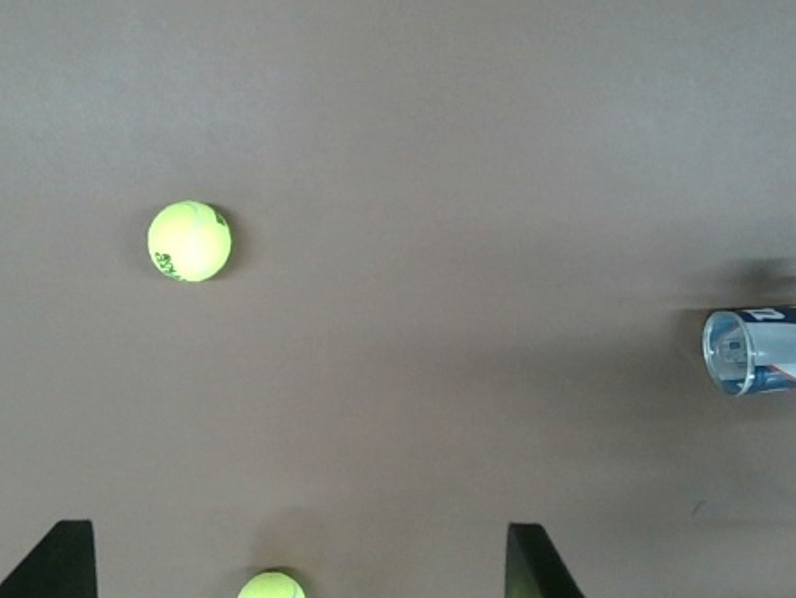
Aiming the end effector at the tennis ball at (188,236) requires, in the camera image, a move up.
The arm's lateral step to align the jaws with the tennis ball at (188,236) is 4.6 inches left.
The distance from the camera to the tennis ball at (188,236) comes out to 22.2 inches.
